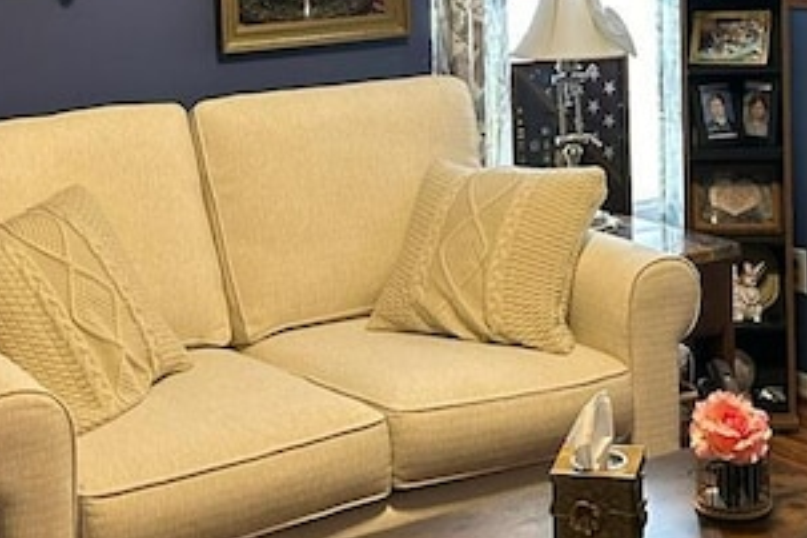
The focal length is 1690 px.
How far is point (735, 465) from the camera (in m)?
2.891
